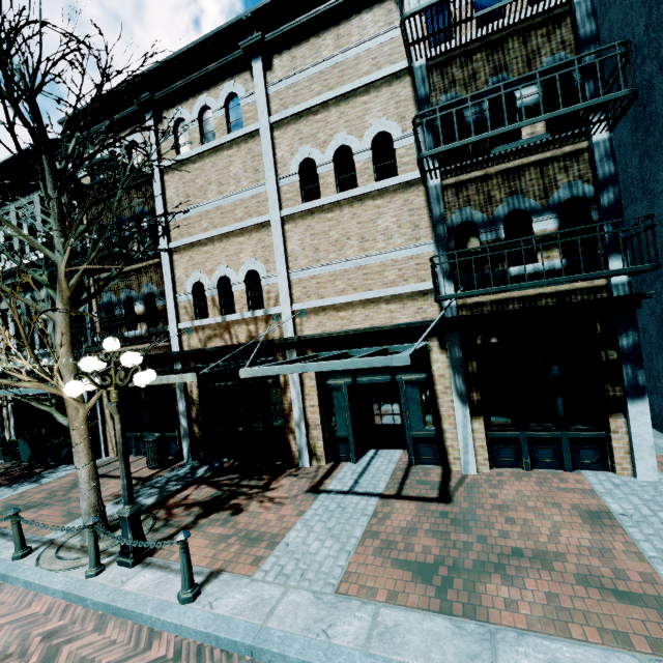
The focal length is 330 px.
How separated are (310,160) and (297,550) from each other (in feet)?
28.3

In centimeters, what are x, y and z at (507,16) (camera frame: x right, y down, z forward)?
(357, -642, 675)

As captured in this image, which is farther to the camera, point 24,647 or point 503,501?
point 503,501

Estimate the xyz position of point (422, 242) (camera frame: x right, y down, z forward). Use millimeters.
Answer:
(2041, -1995, 7465)

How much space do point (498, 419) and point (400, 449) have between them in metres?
2.83

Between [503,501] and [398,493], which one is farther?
[398,493]

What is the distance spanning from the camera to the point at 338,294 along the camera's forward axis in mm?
8305

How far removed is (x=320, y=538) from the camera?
5465mm

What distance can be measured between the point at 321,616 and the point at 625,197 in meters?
11.7

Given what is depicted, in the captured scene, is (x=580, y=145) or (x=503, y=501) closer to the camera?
(x=503, y=501)

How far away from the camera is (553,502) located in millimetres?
5730

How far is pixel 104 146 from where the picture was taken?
6234 mm

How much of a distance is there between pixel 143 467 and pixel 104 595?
19.6 feet

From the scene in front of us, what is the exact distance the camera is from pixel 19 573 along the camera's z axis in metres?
5.47

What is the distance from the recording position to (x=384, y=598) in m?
4.11

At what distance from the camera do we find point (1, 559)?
594cm

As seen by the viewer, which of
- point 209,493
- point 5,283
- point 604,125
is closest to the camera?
point 604,125

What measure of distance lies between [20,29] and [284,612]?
9.07 m

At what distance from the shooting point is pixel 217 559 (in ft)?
17.3

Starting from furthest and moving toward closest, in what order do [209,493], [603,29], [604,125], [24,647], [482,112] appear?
[603,29], [209,493], [482,112], [604,125], [24,647]

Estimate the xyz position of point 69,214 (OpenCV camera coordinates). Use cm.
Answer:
(-922, -411, 1168)

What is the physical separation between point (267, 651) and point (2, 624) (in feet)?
13.4

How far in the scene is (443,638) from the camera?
347 centimetres
